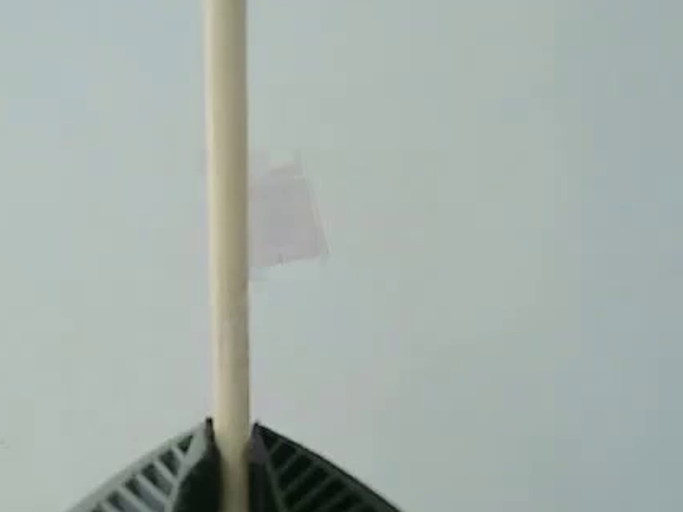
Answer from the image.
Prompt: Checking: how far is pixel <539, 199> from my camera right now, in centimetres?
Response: 43.4 centimetres.

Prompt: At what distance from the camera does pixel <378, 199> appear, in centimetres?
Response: 41.0 centimetres.

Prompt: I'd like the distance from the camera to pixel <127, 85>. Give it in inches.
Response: 15.2 inches.

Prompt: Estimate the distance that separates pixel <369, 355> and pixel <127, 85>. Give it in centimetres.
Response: 19.6 centimetres.

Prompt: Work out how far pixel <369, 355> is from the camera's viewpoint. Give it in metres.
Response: 0.417 metres.

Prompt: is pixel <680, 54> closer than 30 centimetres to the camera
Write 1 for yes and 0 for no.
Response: 0

